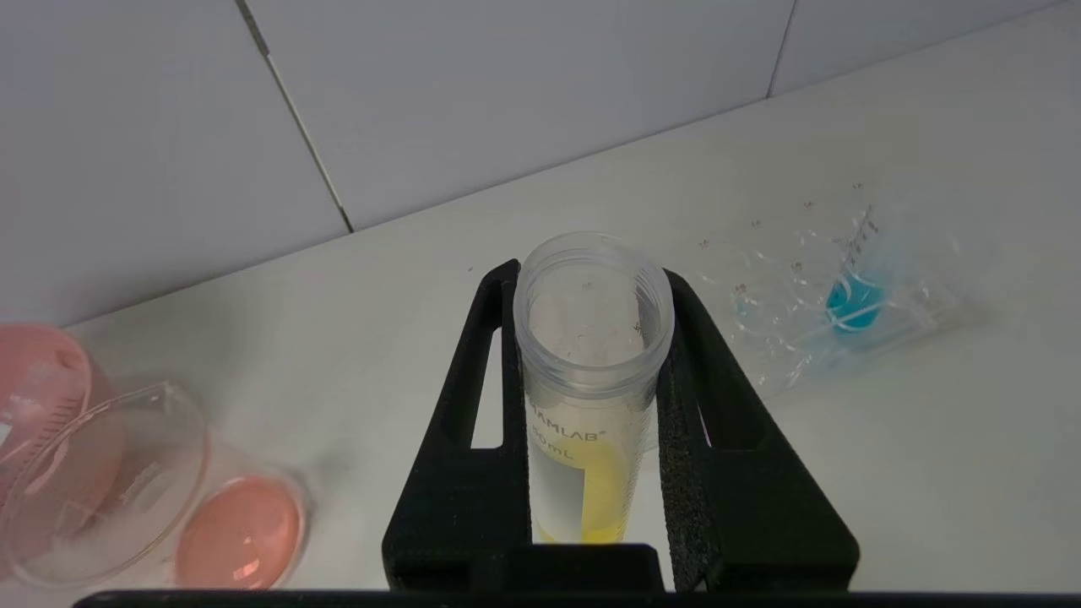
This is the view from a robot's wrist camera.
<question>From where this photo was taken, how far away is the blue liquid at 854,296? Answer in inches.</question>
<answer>12.1</answer>
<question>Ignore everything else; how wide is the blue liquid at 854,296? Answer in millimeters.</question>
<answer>31</answer>
